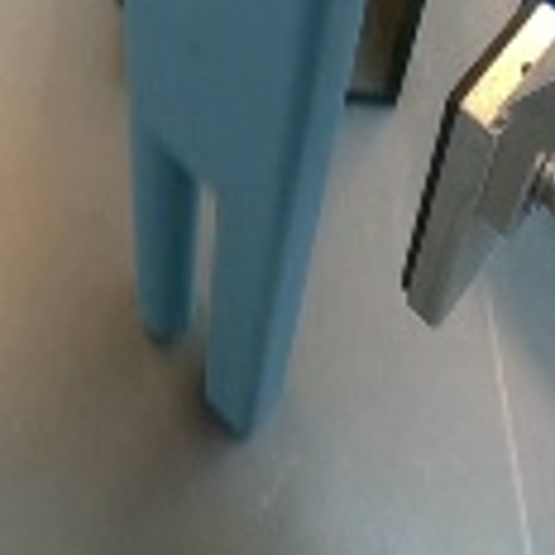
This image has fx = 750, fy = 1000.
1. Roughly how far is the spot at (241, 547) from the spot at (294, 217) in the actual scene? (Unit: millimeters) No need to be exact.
Around 86mm
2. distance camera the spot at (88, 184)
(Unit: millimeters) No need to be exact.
Around 255mm
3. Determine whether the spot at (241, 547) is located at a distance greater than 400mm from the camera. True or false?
False
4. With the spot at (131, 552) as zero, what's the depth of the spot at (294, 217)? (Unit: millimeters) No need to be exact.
Around -48mm
